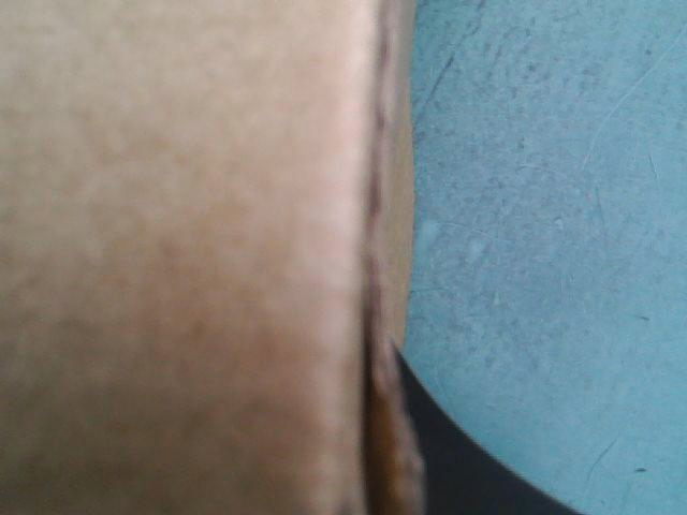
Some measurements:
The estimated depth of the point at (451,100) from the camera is 24.5 cm.
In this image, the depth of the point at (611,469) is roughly 19.5 cm.
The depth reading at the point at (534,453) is 19.9 cm.
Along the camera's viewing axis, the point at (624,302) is 21.1 cm out.
